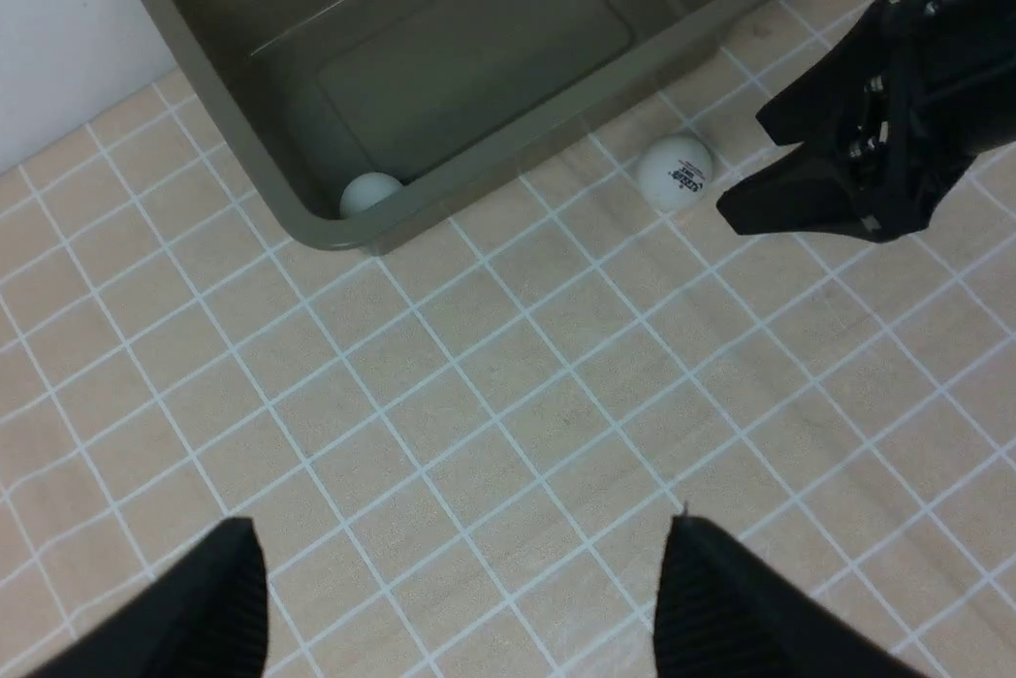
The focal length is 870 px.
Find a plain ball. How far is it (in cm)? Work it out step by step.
Pixel: (676, 161)
Endpoints: (640, 189), (709, 155)
Size in pixels = sqrt((709 - 640)^2 + (189 - 155)^2) = 77 px
Physical size: about 4.0 cm
Distance = focal length * physical size / size in pixels = 870 * 4.0 / 77 = 45.2 cm
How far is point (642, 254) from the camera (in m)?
0.488
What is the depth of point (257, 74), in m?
0.540
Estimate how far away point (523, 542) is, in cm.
43.8
